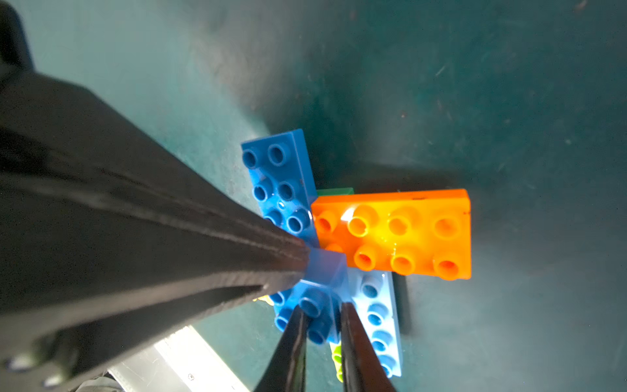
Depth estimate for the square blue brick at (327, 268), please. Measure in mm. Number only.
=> 93
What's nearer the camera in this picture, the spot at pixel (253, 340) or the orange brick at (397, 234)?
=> orange brick at (397, 234)
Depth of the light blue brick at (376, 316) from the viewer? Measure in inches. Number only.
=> 4.4
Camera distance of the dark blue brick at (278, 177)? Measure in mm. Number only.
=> 106
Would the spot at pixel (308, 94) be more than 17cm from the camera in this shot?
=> No.
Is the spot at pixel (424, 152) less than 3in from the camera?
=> No.
